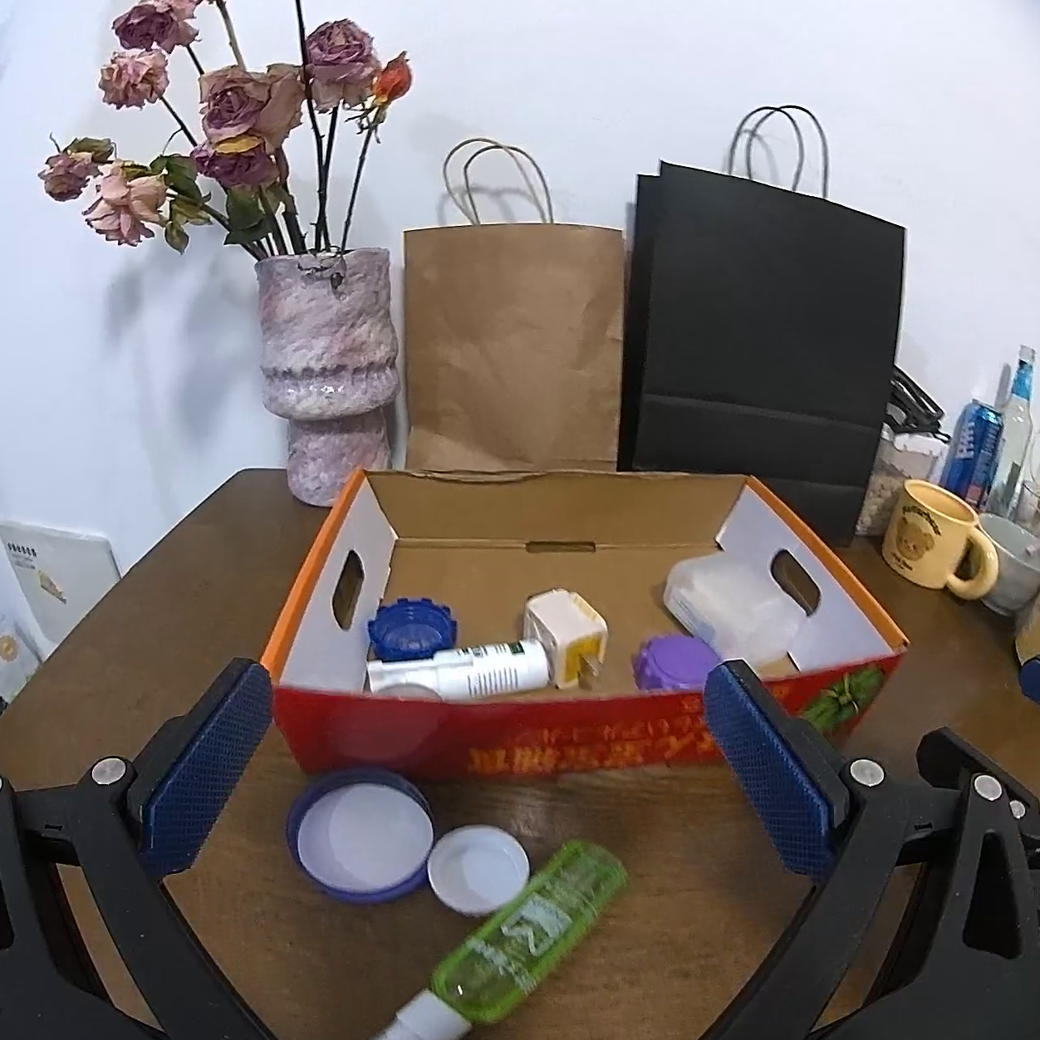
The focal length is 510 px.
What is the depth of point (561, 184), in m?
0.415
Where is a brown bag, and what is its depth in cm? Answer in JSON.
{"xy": [515, 312], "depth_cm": 42.5}
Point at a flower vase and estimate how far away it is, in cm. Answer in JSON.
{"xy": [326, 324], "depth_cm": 38.3}
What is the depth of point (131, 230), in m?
0.274
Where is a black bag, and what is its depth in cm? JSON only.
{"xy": [764, 297], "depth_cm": 34.9}
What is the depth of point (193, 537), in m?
0.418
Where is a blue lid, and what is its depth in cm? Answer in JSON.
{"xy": [404, 628], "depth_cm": 29.6}
